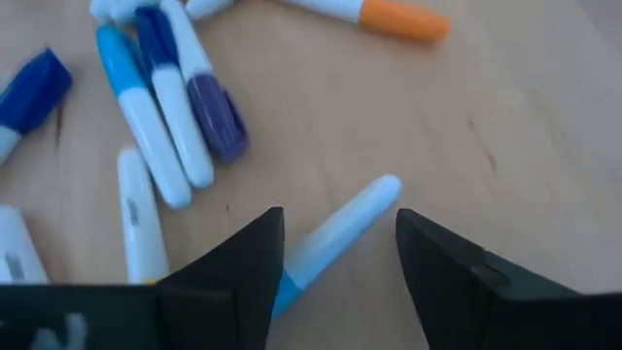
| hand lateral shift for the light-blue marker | left by 4mm |
